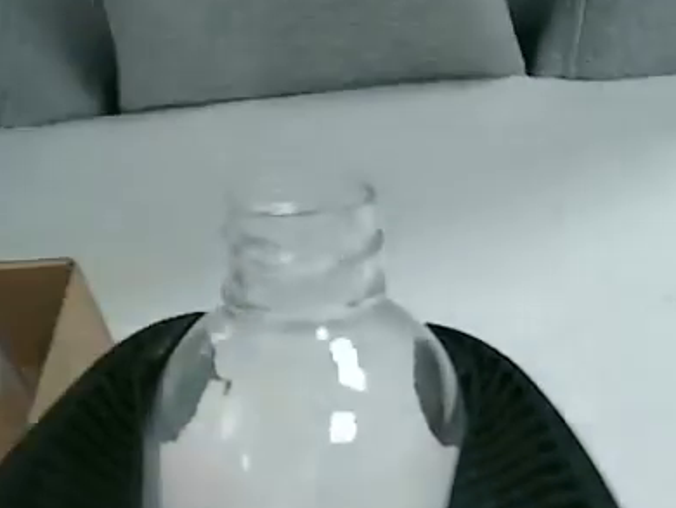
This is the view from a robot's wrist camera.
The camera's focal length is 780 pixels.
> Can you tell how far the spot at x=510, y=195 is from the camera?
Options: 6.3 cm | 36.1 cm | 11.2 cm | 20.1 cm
36.1 cm
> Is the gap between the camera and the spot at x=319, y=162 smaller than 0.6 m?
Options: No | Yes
Yes
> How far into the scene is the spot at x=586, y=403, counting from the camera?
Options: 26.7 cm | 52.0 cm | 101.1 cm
26.7 cm
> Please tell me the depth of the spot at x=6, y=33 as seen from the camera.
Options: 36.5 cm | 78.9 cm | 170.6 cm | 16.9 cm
36.5 cm
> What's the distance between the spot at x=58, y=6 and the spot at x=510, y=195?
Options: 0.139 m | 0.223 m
0.223 m
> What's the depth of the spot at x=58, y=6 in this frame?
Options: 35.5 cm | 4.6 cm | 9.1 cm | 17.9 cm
35.5 cm
